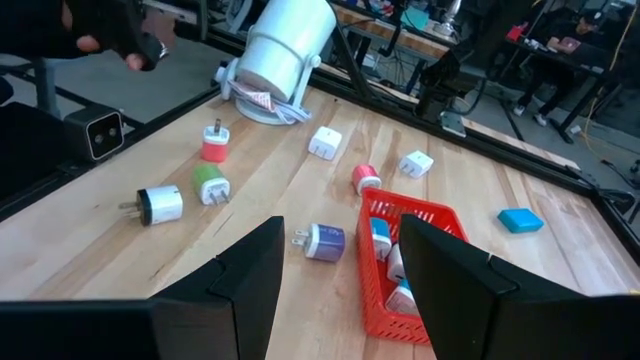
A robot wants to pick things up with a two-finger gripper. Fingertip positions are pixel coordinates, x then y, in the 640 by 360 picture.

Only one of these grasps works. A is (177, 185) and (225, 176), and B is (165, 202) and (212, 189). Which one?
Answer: A

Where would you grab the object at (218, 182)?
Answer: [[182, 186], [236, 193]]

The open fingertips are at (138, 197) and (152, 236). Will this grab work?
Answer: Yes

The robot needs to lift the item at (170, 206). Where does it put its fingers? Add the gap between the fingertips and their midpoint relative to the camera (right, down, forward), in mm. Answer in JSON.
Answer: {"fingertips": [[105, 203], [194, 219]], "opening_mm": 82, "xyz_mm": [-161, 34, 312]}

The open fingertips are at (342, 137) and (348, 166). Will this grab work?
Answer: No

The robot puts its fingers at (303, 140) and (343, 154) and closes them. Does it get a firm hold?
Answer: Yes

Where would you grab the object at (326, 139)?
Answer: [[306, 140], [342, 154]]

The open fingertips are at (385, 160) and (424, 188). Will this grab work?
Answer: No

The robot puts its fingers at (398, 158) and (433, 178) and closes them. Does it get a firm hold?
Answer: Yes

